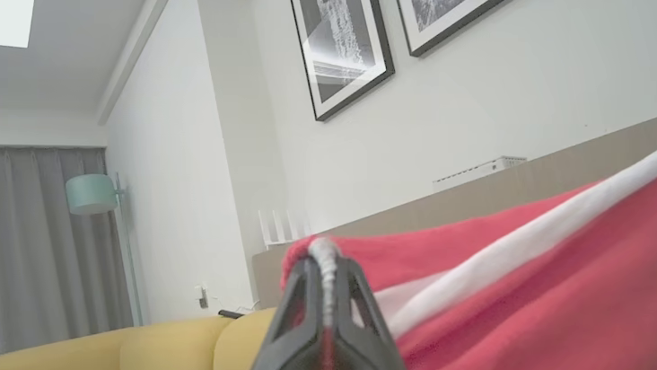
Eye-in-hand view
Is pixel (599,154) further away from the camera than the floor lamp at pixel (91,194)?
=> No
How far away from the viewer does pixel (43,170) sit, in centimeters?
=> 321.0 cm
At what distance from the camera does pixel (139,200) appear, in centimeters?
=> 284.0 cm
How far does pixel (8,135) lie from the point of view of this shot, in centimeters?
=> 311.4 cm
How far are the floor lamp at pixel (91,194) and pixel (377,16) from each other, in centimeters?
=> 221.9 cm
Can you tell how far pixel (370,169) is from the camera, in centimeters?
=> 160.7 cm
